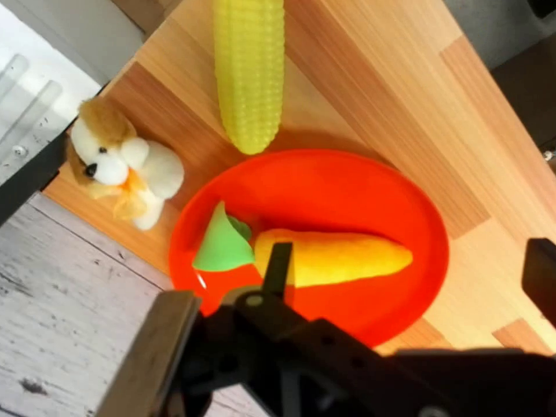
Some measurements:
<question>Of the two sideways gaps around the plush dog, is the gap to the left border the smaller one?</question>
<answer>yes</answer>
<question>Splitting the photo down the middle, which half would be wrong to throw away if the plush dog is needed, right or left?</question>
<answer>left</answer>
